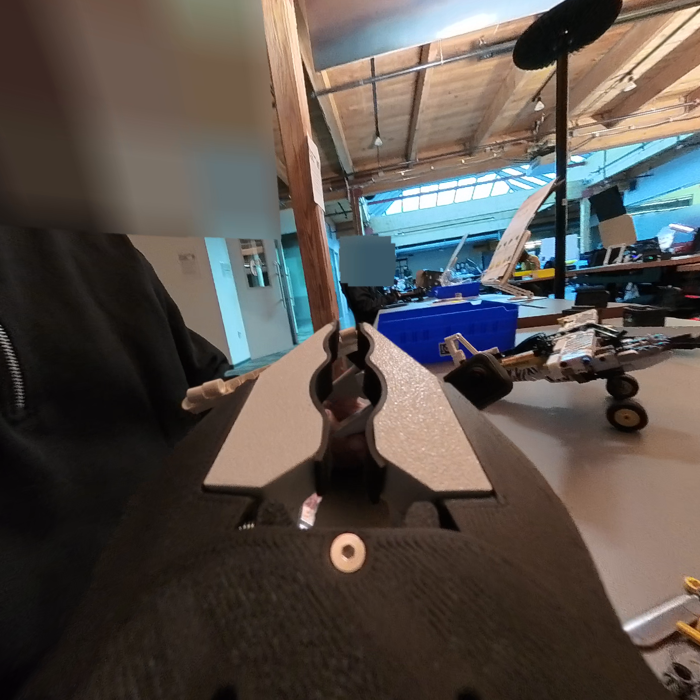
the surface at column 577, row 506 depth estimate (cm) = 21.3
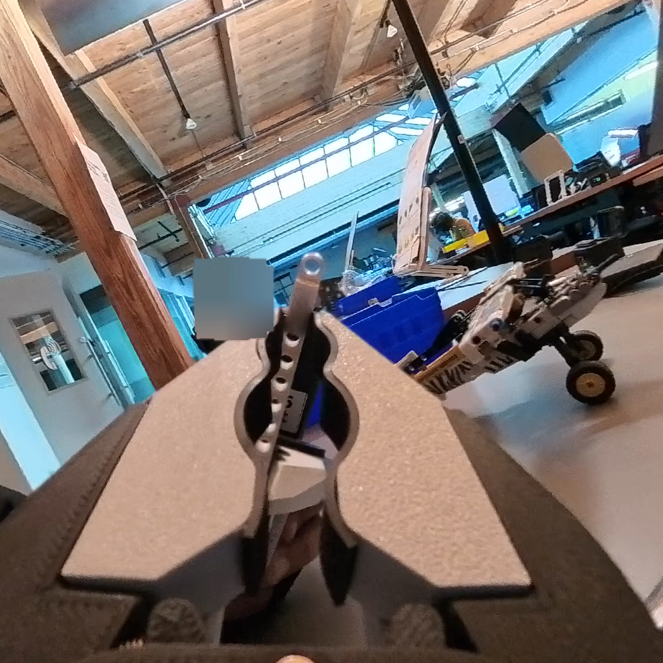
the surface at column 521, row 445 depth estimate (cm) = 34.4
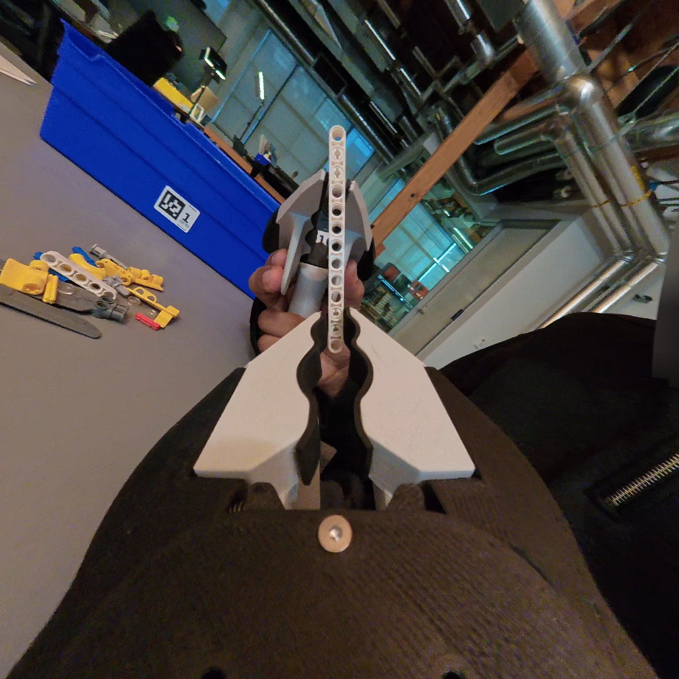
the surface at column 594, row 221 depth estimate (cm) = 257.6
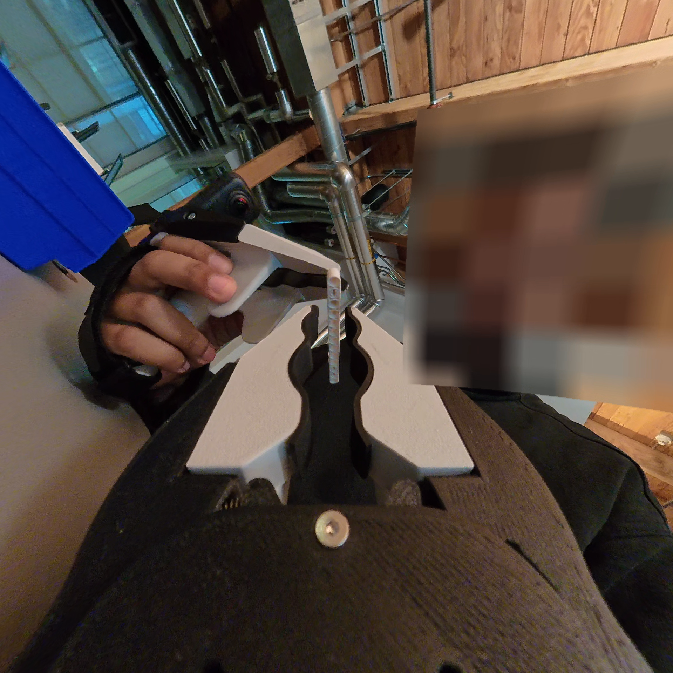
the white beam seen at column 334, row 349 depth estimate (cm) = 16.2
